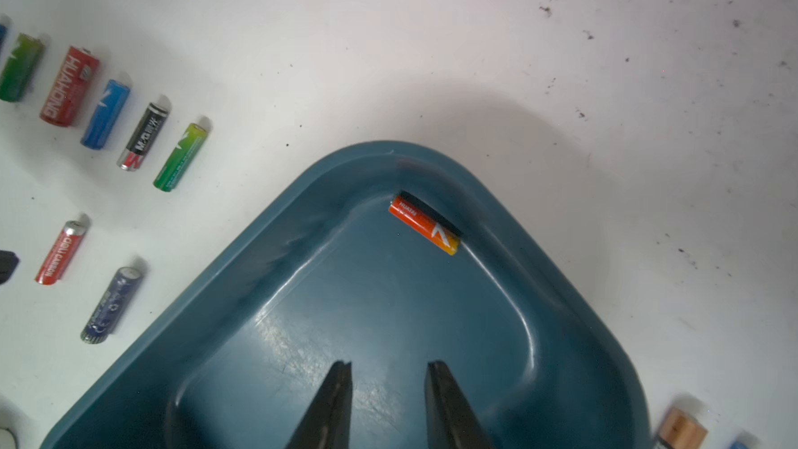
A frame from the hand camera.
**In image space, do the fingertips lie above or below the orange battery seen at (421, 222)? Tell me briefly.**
The fingertips appear below the orange battery seen at (421, 222) in the camera image.

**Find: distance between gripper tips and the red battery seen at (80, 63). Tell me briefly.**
It measures 0.251 meters.

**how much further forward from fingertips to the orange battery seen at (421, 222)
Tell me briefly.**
Something like 0.080 meters.

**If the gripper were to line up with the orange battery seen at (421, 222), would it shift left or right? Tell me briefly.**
My answer: right.

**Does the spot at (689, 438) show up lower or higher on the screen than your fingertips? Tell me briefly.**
The spot at (689, 438) is lower in the image.

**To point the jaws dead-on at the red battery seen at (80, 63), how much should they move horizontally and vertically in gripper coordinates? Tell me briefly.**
It's 0.191 meters left and 0.079 meters up.

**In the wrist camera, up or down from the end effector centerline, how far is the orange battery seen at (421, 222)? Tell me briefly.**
Jog 0.008 meters up.

